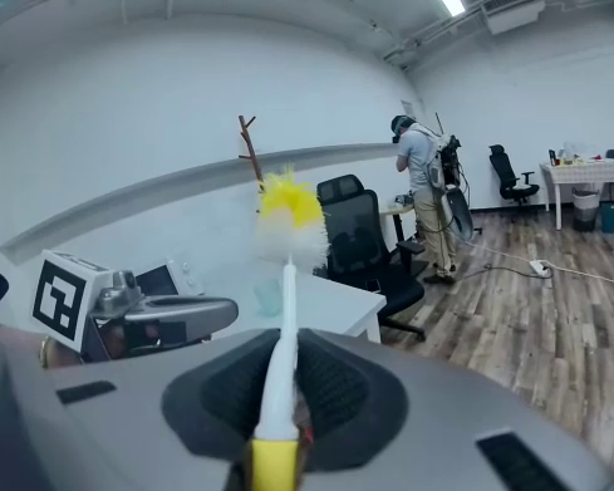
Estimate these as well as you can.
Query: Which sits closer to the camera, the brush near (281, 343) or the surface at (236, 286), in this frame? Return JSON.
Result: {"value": "brush near (281, 343)"}
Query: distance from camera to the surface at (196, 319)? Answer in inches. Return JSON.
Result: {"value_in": 5.7}
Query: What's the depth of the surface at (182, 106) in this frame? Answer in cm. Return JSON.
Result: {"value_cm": 94.1}
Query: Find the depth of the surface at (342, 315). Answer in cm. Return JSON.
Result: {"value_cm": 46.5}
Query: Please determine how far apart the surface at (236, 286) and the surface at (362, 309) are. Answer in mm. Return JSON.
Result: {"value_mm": 618}
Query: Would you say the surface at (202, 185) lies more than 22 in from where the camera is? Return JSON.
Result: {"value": true}
